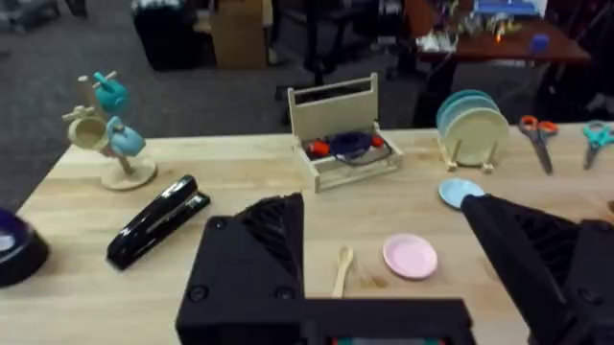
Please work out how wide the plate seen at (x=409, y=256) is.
80 millimetres
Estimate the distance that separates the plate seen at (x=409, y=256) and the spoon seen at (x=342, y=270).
104 millimetres
